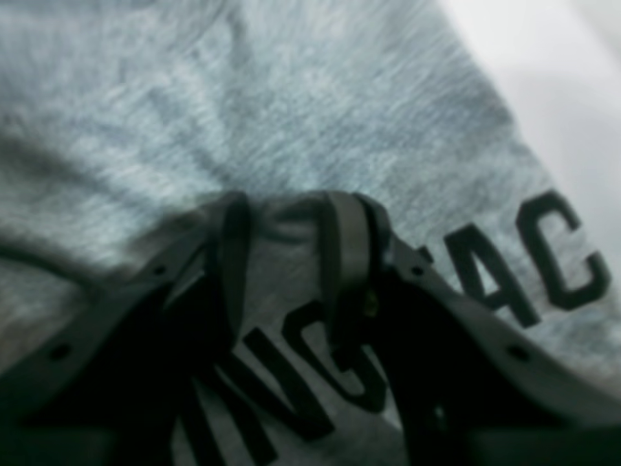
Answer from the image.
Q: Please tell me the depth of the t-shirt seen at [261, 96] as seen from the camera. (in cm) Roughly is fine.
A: Roughly 13 centimeters from the viewpoint.
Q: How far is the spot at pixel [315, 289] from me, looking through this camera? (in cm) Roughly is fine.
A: Somewhere near 11 centimeters.
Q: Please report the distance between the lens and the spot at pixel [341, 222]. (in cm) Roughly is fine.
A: Depth: 9 centimeters.
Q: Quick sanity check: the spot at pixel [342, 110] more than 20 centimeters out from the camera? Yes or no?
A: no
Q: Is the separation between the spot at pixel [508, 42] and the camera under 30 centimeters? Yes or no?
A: yes
